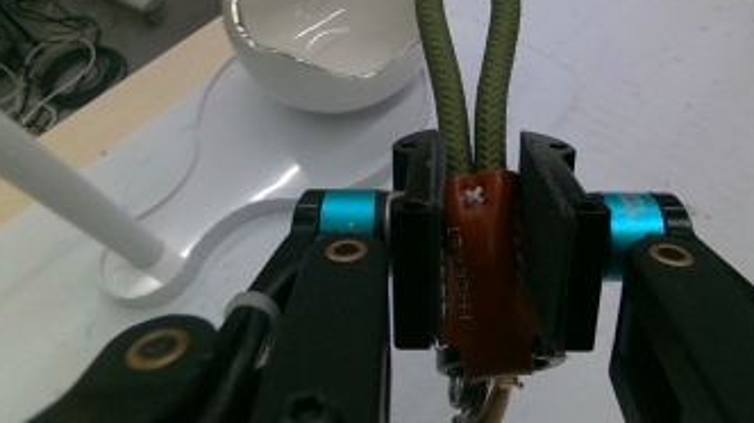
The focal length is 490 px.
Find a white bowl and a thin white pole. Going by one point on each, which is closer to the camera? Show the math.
White bowl: pixel (325, 26), depth ≈ 35.6 cm
Thin white pole: pixel (42, 180), depth ≈ 22.1 cm
Compare the depths: 22.1 < 35.6
Closer: thin white pole
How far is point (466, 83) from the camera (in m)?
0.369
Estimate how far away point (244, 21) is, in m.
0.291
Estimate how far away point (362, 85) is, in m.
0.291
